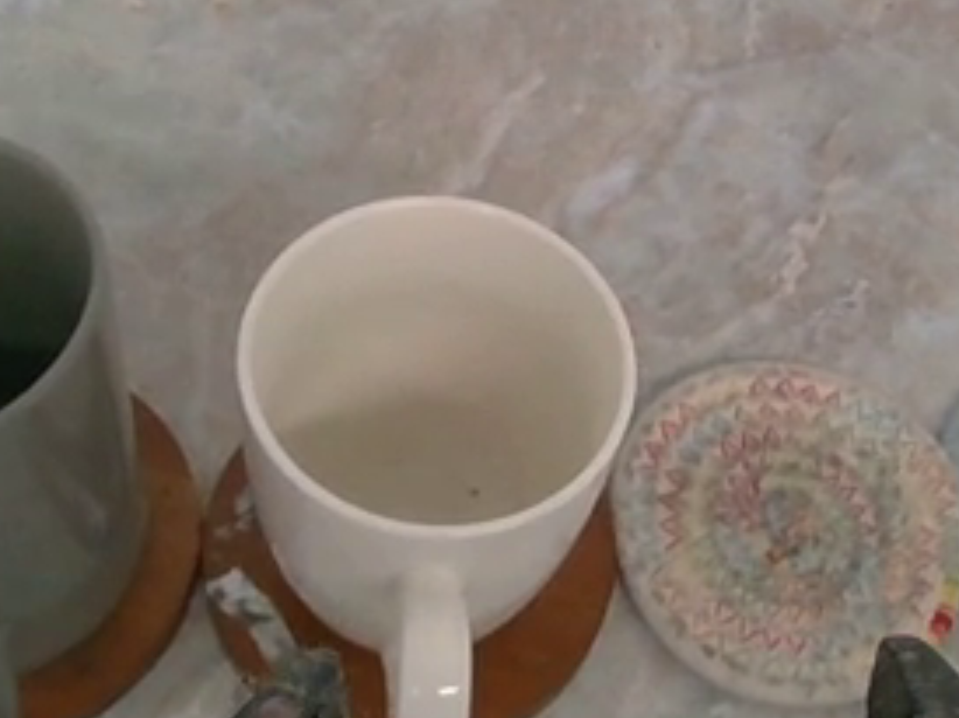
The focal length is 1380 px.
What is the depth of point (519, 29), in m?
0.507
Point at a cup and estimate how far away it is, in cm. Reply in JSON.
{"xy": [432, 359], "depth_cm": 34.0}
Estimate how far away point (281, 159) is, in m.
0.453
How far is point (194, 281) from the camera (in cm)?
41.8
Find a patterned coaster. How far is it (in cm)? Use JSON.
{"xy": [789, 520], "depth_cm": 39.5}
